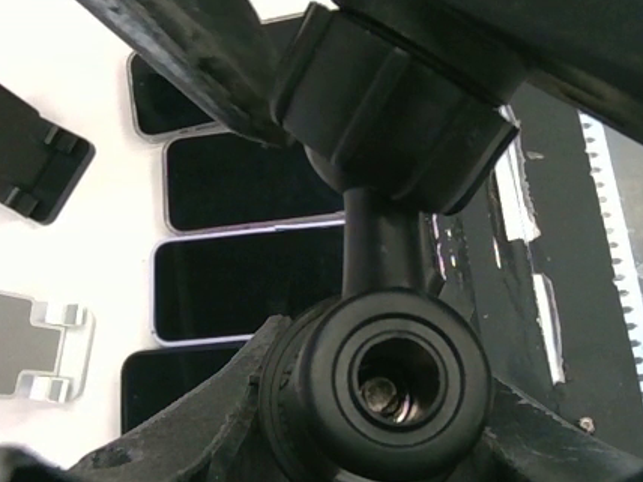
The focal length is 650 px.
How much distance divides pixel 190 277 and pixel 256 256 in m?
0.05

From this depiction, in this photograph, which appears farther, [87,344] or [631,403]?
[87,344]

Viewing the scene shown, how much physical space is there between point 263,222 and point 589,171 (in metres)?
0.23

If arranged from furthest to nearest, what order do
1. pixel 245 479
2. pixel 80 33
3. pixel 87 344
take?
pixel 80 33
pixel 87 344
pixel 245 479

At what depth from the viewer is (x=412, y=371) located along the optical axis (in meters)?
0.09

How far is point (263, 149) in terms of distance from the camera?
0.47m

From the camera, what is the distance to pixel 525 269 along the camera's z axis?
0.42 m

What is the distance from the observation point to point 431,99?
10.2cm

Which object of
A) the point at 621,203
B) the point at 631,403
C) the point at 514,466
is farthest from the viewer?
the point at 621,203

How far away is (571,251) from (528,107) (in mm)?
107

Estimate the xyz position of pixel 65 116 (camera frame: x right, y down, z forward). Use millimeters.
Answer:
(-192, -94, 504)

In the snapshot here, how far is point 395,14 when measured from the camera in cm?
9.9

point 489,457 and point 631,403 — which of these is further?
point 631,403

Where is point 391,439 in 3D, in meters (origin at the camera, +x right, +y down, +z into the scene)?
(0.009, 0.025, 0.080)

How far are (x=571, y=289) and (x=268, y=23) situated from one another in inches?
11.52

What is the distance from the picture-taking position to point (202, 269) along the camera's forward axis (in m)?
0.45

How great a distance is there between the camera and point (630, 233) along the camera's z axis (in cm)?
42.0

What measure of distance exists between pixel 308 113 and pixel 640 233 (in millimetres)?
376

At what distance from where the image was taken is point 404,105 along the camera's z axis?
0.10 m

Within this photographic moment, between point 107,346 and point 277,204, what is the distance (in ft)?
0.50

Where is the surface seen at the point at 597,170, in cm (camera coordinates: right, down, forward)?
(18.9, -4.9, 43.3)

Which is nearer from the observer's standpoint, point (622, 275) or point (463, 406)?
point (463, 406)

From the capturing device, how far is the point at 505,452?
0.240 feet
